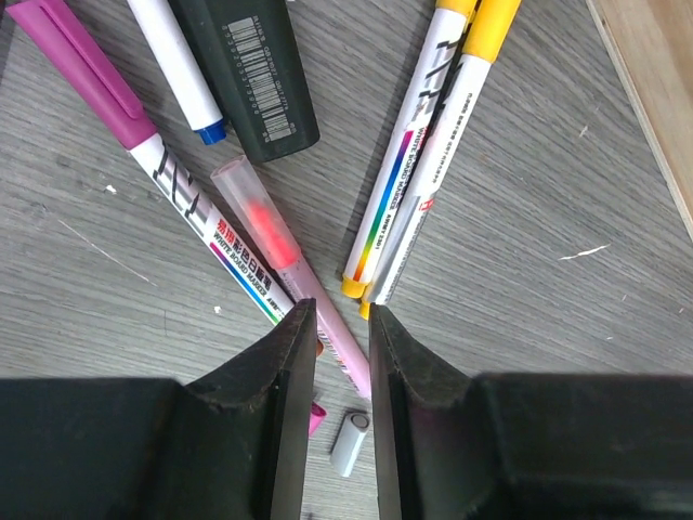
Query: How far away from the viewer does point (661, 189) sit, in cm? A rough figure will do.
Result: 18 cm.
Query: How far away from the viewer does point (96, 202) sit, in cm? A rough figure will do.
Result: 13 cm.
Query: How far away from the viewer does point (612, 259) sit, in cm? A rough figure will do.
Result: 19 cm.
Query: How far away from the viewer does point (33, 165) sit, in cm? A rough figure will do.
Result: 13 cm.
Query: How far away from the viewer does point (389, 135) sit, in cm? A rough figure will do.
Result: 15 cm.
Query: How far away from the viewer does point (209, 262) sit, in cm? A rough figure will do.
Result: 15 cm.
